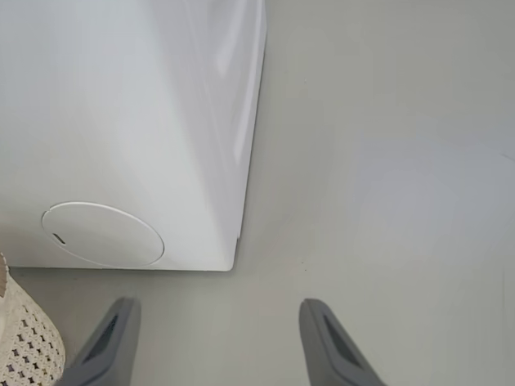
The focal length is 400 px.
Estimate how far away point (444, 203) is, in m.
0.36
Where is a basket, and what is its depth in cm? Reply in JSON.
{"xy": [27, 334], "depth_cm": 31.6}
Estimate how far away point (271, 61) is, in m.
0.53
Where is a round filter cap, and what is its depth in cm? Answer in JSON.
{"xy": [102, 234], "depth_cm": 34.0}
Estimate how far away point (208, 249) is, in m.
0.34
